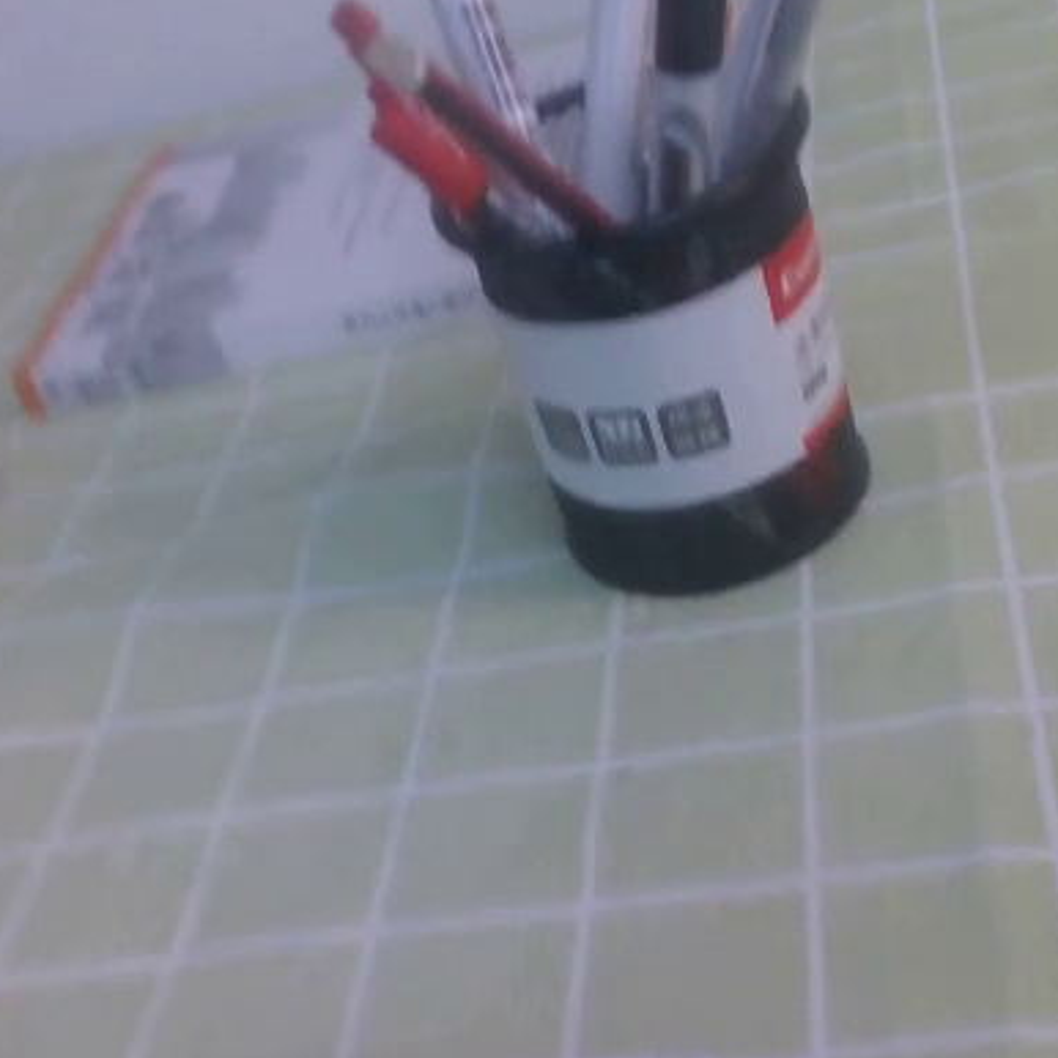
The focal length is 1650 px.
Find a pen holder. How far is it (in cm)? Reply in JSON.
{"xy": [670, 343], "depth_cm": 36.9}
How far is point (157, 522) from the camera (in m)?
0.514
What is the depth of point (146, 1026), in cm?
35.1
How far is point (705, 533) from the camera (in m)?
0.397
